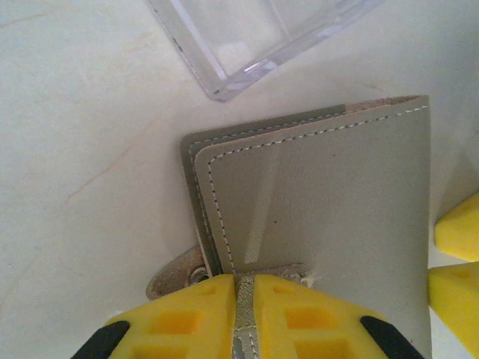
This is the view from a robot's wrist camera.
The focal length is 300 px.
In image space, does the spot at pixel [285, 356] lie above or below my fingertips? The spot at pixel [285, 356] appears below the fingertips in the frame.
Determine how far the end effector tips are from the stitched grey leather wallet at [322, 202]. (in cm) The separation between the fingertips and the stitched grey leather wallet at [322, 202] measures 3.7 cm.
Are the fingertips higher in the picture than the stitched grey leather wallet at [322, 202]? No.
